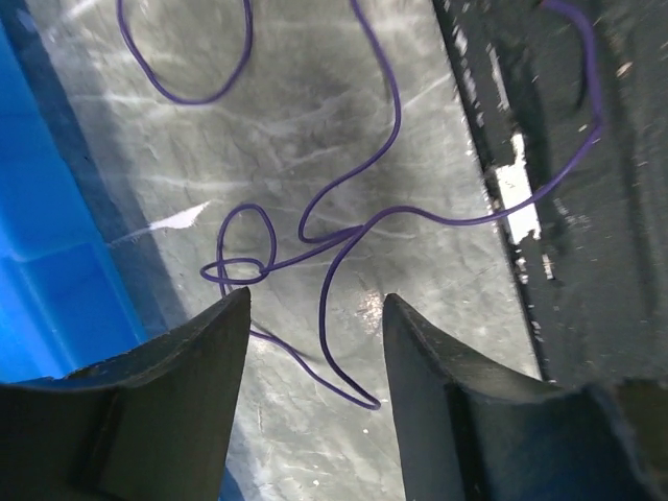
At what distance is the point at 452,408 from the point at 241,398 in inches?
5.96

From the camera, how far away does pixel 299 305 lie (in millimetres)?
172

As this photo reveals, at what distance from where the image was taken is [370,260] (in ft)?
0.528

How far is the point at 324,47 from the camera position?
0.136 meters

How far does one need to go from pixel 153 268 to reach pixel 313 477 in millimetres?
131

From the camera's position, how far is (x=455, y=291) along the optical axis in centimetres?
16.0

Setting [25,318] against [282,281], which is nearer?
[25,318]

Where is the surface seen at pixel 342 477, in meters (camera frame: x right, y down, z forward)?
(0.005, 0.113, 0.204)

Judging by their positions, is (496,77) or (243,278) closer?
(496,77)

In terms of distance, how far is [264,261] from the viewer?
16.7cm

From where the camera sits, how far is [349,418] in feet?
0.624

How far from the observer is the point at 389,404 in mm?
184

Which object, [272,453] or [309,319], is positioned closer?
[309,319]

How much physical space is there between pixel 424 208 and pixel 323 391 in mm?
96

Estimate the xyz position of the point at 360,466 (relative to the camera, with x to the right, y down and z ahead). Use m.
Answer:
(0.014, 0.105, 0.200)

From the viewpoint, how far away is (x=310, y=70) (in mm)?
139

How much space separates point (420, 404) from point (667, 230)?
0.382 feet
